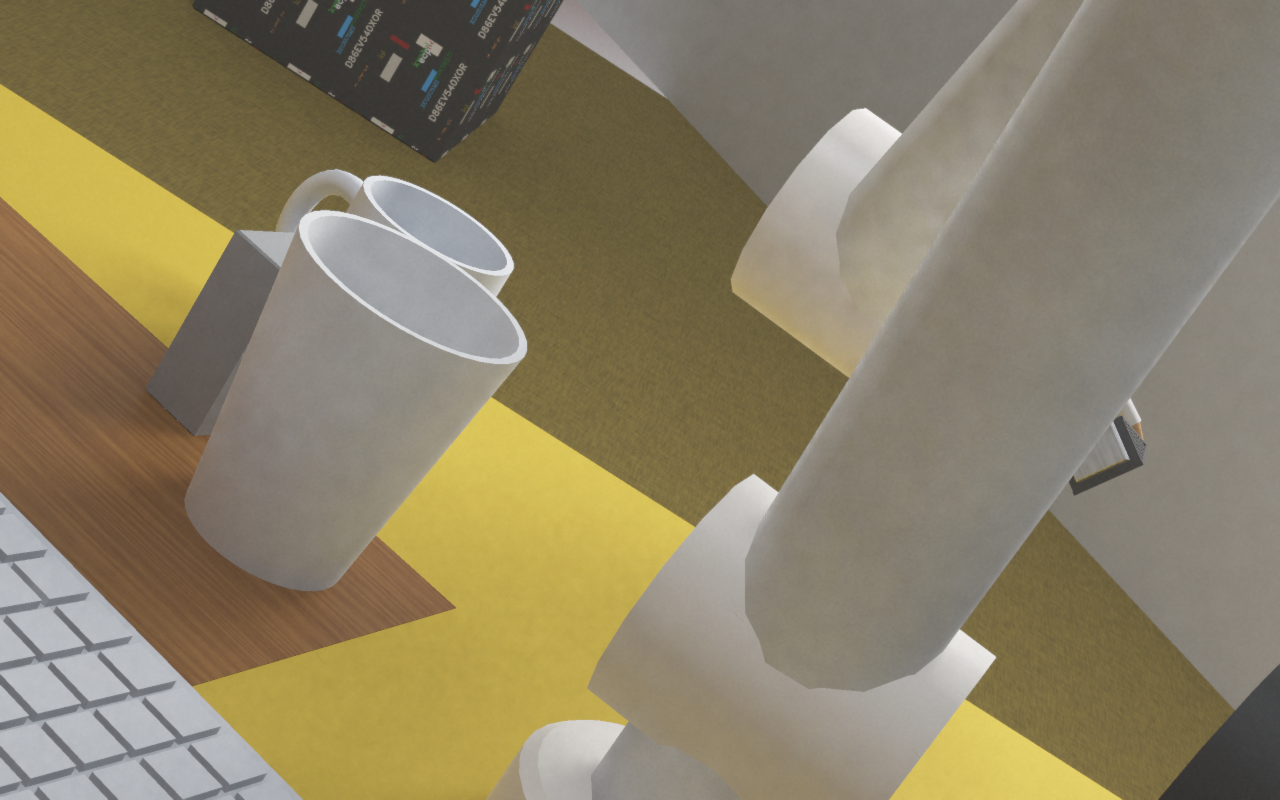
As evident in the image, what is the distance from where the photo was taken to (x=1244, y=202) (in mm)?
489

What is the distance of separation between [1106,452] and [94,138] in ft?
7.33

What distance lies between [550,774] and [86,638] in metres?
0.14

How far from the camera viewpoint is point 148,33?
11.203 ft

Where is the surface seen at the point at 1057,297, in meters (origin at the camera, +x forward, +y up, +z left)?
(0.506, 0.024, -0.096)

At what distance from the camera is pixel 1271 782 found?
53.6 cm

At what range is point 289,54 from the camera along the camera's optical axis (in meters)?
3.65

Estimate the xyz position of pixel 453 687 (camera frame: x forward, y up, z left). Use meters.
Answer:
(0.724, -0.095, 0.061)

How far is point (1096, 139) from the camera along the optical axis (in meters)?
0.49

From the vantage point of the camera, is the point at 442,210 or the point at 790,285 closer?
the point at 790,285

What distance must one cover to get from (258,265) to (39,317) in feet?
0.29

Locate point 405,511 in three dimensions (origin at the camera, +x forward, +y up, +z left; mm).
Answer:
(816, -41, 87)

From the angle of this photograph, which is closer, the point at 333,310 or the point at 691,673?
the point at 691,673

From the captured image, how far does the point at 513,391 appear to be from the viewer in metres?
2.99

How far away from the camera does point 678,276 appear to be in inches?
154.31

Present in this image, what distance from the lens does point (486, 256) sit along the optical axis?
86.3cm

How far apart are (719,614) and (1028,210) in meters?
0.15

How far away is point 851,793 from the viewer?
1.931 ft

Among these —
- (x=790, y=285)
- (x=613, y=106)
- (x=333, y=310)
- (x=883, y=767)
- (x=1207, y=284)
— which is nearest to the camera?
(x=1207, y=284)

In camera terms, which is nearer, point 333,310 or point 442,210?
point 333,310

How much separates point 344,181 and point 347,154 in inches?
103.80

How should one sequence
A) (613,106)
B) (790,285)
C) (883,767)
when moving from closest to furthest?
(883,767) < (790,285) < (613,106)

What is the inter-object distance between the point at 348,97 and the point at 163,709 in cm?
314.5
